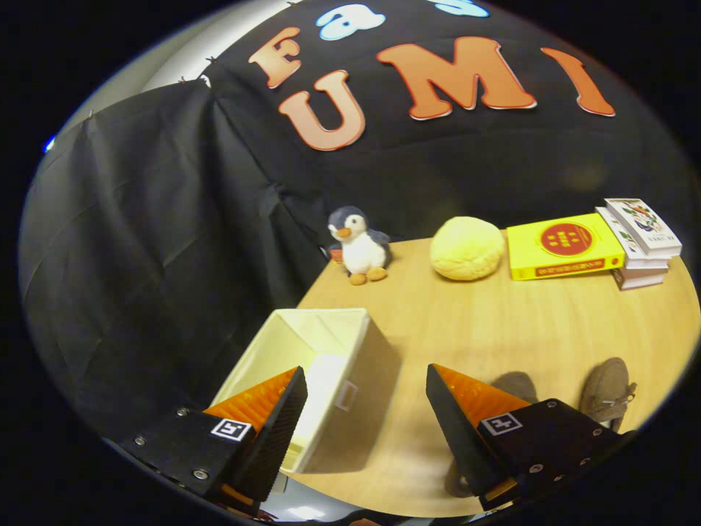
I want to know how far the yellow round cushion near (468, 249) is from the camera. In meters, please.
0.443 m
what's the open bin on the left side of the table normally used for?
it's used for storing or holding things.
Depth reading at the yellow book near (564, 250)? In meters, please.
0.347 m
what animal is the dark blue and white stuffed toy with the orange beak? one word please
penguin
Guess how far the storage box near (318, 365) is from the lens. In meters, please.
0.448 m
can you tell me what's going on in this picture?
a gripper with two orange-lined fingers is over a wooden table with a penguin plush, a fuzzy yellow ball, books, shoes and an open bin, in front of a black cloth with big letters on it.
